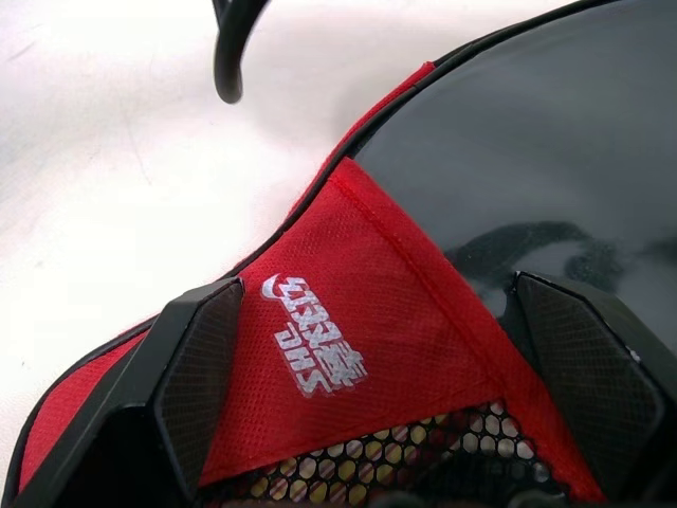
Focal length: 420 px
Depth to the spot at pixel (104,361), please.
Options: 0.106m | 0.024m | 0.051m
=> 0.106m
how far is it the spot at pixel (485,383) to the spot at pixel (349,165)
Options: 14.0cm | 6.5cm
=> 6.5cm
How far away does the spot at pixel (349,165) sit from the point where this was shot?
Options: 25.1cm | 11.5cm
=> 11.5cm
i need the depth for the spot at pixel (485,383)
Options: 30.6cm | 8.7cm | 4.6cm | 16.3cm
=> 8.7cm
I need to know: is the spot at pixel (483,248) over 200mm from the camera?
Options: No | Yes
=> No
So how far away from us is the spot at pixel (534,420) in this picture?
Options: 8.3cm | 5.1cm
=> 8.3cm
